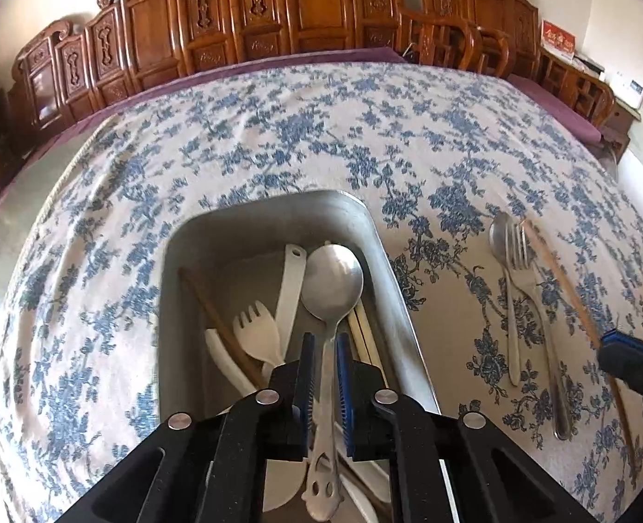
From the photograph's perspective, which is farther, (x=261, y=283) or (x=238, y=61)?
(x=238, y=61)

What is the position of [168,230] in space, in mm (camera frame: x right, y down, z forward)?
(-140, -29, 233)

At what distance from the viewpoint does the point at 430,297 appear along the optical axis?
0.612 ft

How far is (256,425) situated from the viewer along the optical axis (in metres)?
0.066

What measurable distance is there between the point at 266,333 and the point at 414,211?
0.161 m

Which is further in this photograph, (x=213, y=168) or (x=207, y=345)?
(x=213, y=168)

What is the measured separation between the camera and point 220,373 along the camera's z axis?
158 millimetres

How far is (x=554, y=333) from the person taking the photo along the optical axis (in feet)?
0.530

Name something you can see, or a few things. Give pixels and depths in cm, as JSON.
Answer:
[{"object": "brown chopstick", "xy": [216, 317], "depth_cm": 15.5}, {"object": "metal fork", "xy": [538, 308], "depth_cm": 17.5}, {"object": "metal spoon", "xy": [499, 238], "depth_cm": 21.0}, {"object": "grey bin", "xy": [368, 226], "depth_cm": 16.0}]

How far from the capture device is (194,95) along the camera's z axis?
43.8 centimetres

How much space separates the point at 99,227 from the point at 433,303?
340mm

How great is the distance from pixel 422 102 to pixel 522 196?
0.737 ft

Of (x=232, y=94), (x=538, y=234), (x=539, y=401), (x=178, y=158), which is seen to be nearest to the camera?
(x=539, y=401)

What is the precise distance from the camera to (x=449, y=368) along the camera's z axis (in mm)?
158

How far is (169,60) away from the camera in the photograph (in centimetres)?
84.7

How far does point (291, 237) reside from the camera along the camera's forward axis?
7.65 inches

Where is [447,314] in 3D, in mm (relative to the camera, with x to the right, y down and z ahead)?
(86, 36, 179)

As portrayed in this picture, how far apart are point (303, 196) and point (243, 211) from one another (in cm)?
3.9
